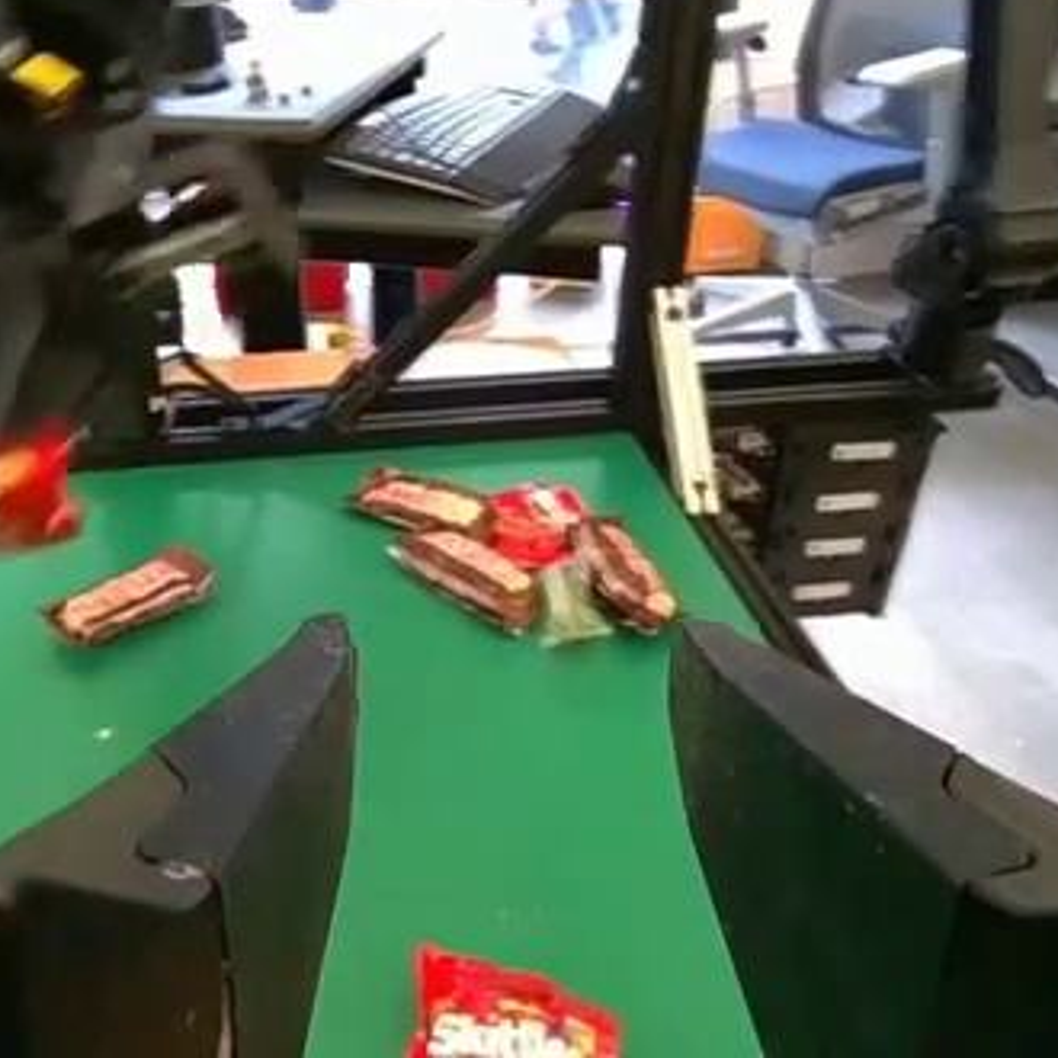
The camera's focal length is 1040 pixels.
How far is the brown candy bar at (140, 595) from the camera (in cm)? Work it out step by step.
Actual size: about 8.6 cm
Edges: (62, 634), (206, 564)
Size in the image = sqrt((206 - 62)^2 + (634 - 564)^2) = 160 px
Distance = focal length * actual size / size in the image = 1040 * 8.6 / 160 = 55.9 cm
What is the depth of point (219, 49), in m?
1.13
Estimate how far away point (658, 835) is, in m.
0.44
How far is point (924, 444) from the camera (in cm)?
76.1
